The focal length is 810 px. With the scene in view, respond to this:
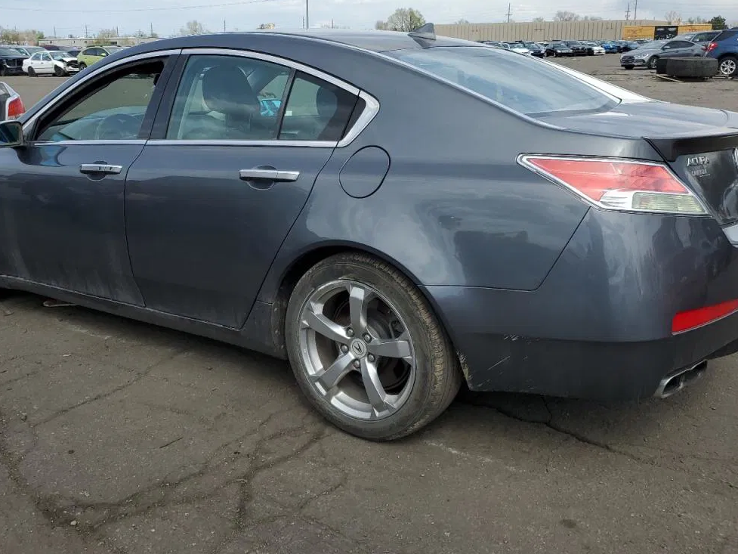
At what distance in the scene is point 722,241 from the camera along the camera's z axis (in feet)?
9.28

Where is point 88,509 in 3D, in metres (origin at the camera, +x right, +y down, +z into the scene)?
(-0.98, 0.81, 2.81)

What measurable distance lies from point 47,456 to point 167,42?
2.03 m

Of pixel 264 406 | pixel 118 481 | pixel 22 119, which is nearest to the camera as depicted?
pixel 118 481

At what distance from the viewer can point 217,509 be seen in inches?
110

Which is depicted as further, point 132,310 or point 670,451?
point 132,310

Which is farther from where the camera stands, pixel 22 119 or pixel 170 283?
pixel 22 119

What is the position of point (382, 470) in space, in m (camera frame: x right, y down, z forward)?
(0.05, 0.73, 3.05)

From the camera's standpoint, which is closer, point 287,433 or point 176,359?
point 287,433

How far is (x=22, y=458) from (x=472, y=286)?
188 centimetres

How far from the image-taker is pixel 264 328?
11.4 ft

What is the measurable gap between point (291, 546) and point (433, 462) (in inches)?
28.8

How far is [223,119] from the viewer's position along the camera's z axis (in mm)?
3624

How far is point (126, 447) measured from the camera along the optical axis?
10.6 feet

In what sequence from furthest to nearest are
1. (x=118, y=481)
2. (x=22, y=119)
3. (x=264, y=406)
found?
(x=22, y=119) → (x=264, y=406) → (x=118, y=481)

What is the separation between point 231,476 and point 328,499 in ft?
1.33

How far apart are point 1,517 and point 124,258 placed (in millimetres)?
1451

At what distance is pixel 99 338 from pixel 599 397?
2785 mm

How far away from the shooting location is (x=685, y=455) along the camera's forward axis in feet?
10.3

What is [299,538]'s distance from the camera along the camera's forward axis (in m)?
2.64

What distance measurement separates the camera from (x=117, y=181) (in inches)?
151

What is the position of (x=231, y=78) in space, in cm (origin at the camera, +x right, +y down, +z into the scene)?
(-62, -90, 362)

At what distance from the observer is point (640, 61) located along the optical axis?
37792 millimetres
